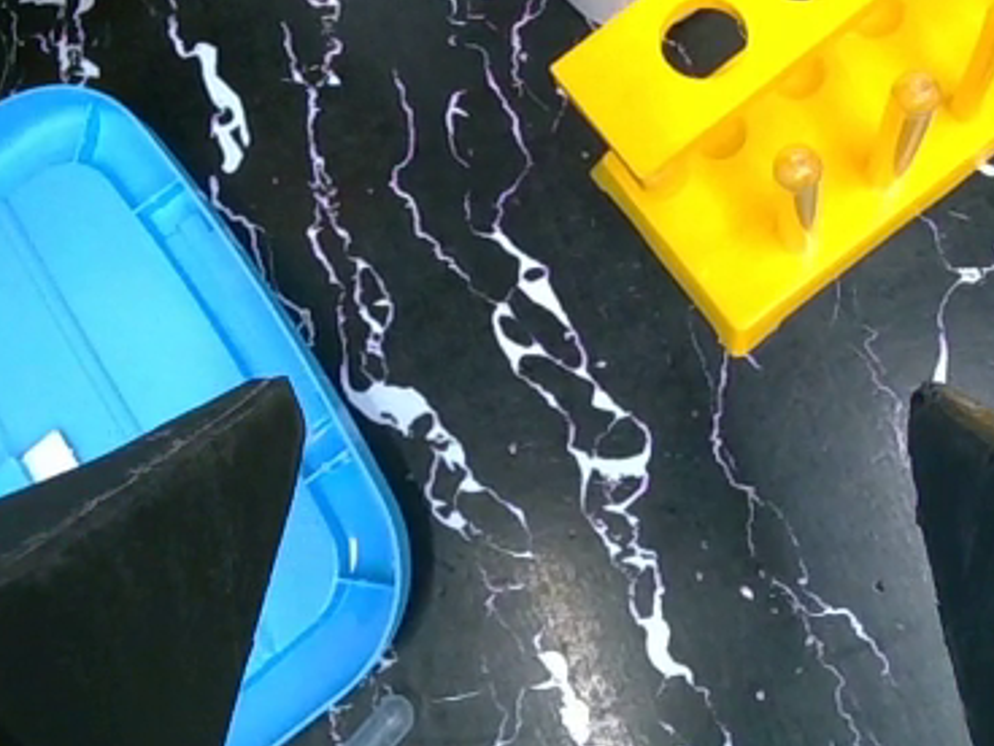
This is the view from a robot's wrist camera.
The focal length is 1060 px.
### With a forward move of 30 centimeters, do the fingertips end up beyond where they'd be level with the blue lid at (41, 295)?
Yes

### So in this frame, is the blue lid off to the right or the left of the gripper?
left

